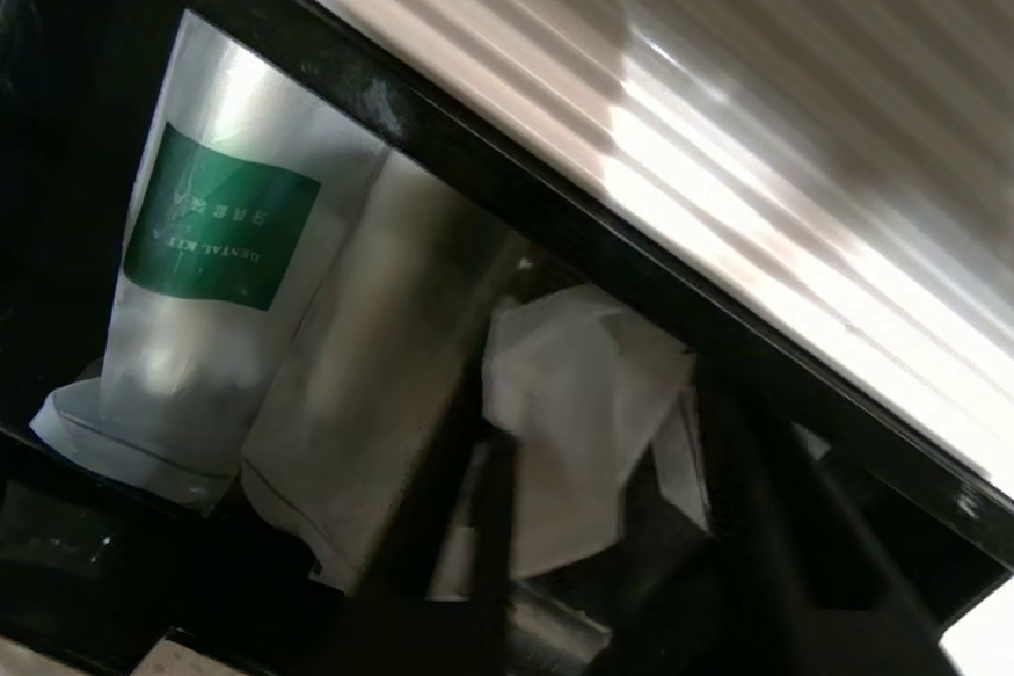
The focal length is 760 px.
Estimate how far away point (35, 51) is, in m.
0.13
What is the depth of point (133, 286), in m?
0.13
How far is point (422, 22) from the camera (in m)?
0.08
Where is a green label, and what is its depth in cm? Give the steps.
Position in the image: (226, 206)
Endpoints: (188, 298), (241, 160)
Apparent size = √((241 − 188)² + (298 − 160)²) = 148 px
True size ≈ 2.6 cm
Distance from the camera = focal length × true size / apparent size = 760 × 2.6 / 148 = 13.4 cm
